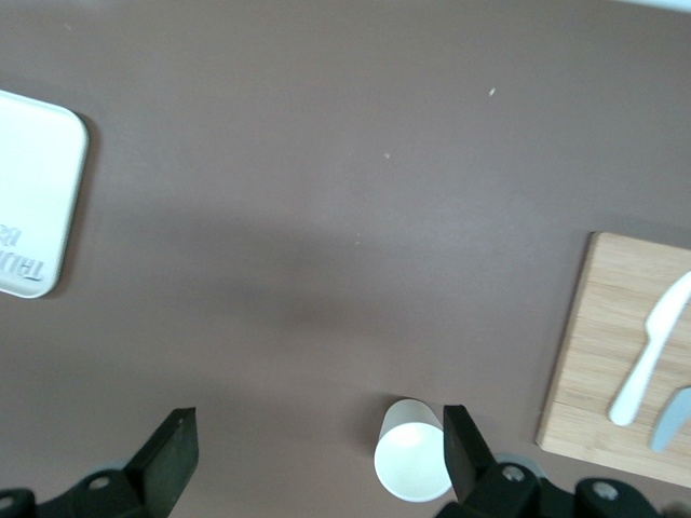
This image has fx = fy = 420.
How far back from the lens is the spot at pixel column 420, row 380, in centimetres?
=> 45.6 centimetres.
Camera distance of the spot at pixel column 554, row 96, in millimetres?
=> 428 millimetres.
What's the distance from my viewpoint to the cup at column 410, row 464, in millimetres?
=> 421 millimetres.
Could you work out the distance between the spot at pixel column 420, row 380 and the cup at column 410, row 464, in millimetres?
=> 85 millimetres.
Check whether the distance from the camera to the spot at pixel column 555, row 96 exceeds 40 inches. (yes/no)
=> No.
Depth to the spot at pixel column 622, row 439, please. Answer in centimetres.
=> 43.2 centimetres.
